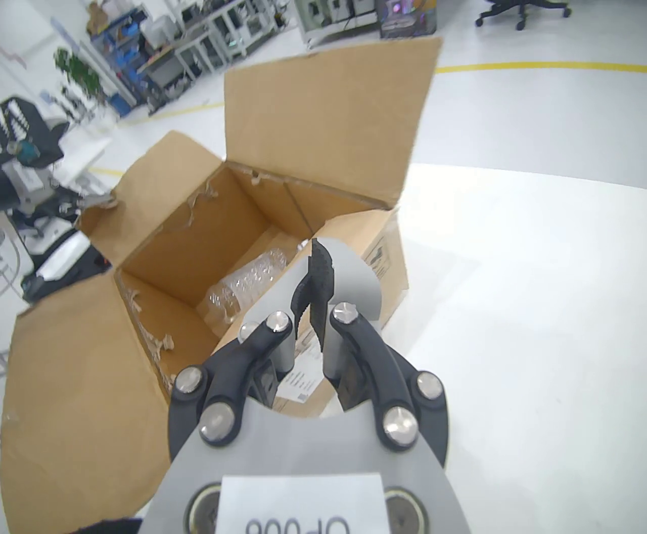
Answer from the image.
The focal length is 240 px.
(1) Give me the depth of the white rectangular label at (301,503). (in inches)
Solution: 1.8 inches
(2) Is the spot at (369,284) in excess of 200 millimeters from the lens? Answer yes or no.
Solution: No
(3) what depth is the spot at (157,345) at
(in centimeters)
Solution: 24.6 centimeters
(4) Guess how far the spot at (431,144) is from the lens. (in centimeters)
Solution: 132.7 centimeters
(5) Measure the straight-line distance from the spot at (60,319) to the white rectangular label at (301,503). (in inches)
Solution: 14.4 inches
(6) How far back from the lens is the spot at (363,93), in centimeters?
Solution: 21.5 centimeters
